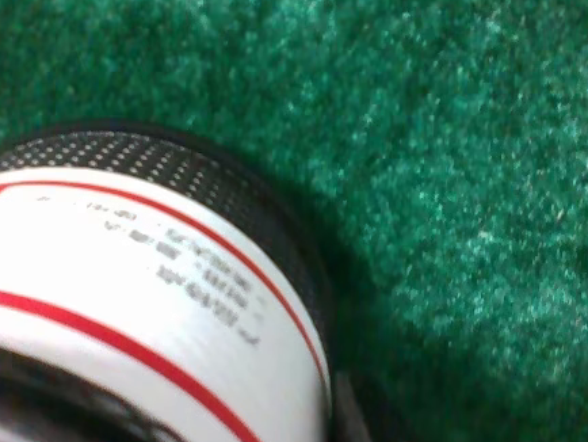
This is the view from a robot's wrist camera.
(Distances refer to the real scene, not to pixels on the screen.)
(1) Could you work out the distance between point 542,67 and point 346,94?
Solution: Roughly 39 mm
(2) Could you work out the distance between point 270,147 and point 545,391?
Solution: Roughly 83 mm
(3) Could you work out the distance between point 493,52 and point 546,262?
Solution: Roughly 46 mm
(4) please estimate depth for point 545,391
Solution: Roughly 187 mm
(5) Tell me the distance between the camera and point 243,105.
Solution: Roughly 166 mm
(6) Looking at this photo, what's the depth of point 270,147?
Solution: Roughly 169 mm
(7) More than 400 mm between the camera and point 346,94?
Solution: No
(8) What's the distance from my viewpoint to point 542,67?
Solution: Roughly 165 mm
